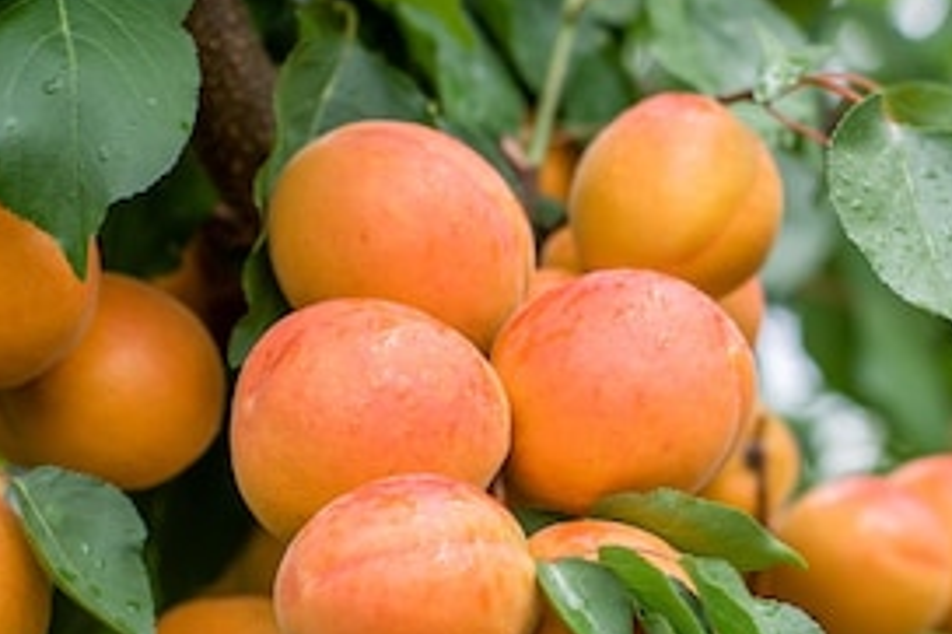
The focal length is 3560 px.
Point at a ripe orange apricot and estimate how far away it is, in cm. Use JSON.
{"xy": [358, 408], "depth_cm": 63.6}
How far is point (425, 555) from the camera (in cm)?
60.6
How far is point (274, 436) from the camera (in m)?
0.644
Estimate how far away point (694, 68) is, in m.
0.793
